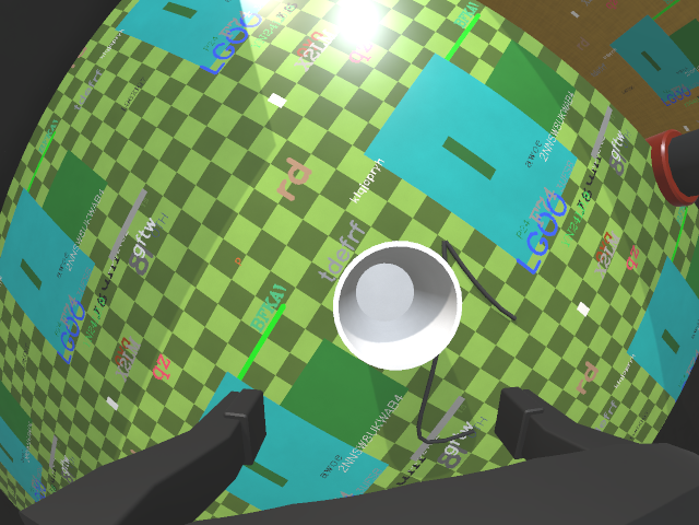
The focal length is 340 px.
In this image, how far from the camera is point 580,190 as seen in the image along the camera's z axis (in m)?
0.261

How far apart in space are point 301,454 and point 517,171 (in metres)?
0.311

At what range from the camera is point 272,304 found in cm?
26.3

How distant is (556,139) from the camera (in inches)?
10.22

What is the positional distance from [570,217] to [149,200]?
379mm

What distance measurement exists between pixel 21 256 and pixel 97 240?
14.1 cm

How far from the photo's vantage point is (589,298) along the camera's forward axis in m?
0.263

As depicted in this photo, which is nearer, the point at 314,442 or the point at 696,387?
the point at 314,442

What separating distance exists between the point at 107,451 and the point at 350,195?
0.374m

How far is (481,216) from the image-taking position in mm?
261

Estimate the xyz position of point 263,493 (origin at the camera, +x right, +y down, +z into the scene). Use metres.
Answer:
(-0.083, 0.222, 0.267)

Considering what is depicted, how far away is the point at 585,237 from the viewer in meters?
0.262

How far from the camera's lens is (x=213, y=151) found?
26.0 cm

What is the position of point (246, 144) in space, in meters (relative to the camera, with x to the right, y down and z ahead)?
(-0.085, -0.097, 0.260)

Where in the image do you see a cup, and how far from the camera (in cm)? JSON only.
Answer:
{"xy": [398, 305], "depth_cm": 25.9}

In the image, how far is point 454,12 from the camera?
10.12 inches

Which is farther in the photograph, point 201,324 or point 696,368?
point 696,368
